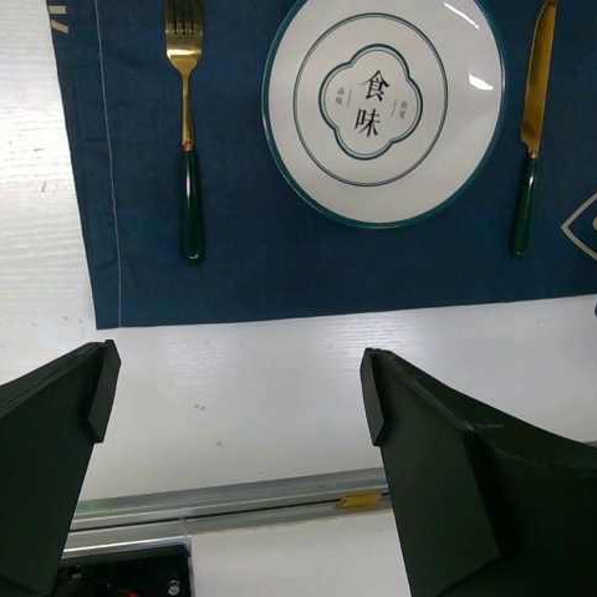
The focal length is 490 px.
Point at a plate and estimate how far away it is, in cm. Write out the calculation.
Pixel: (384, 90)
Opposite edges: (263, 113), (501, 113)
Size in pixels = 501 − 263 = 238 px
Actual size ≈ 18.0 cm
Distance = focal length × actual size / size in pixels = 490 × 18.0 / 238 = 37.1 cm
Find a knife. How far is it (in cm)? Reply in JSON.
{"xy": [545, 27], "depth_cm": 35.7}
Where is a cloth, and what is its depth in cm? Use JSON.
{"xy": [279, 261], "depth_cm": 38.3}
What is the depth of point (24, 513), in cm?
9.9
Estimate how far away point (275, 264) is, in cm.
38.4
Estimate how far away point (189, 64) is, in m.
0.330
